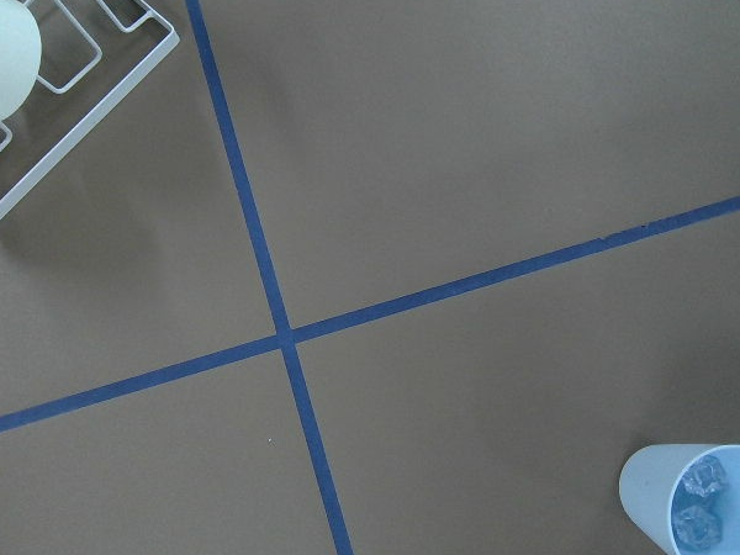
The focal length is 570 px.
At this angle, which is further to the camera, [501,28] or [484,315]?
[501,28]

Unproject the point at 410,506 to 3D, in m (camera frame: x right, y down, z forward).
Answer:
(0.027, 0.152, 0.379)

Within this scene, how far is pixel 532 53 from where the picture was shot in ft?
1.414

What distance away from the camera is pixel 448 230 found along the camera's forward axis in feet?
1.340

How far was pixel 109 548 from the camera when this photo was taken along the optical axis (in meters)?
0.372

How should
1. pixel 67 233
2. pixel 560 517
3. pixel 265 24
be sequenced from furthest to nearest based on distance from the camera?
pixel 265 24, pixel 67 233, pixel 560 517

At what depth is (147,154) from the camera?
1.357 ft

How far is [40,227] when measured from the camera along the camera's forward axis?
0.404m

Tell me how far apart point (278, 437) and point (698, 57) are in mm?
415

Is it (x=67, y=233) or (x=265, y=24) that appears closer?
(x=67, y=233)

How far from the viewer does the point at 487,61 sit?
0.430 metres

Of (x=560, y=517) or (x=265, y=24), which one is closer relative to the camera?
(x=560, y=517)

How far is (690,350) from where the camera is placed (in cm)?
39.7

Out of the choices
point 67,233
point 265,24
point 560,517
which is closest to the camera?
point 560,517

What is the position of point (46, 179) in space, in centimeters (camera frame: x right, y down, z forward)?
(-23.2, -7.0, 41.0)

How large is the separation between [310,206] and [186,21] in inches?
6.73

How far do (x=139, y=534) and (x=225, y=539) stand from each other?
0.056 m

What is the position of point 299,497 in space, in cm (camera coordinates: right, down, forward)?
(-4.7, 14.6, 37.9)

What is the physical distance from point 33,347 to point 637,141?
45.2cm

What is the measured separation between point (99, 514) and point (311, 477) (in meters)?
0.142

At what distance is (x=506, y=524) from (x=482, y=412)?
0.074 meters

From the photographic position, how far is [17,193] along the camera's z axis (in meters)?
0.402

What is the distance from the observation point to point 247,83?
1.389 feet
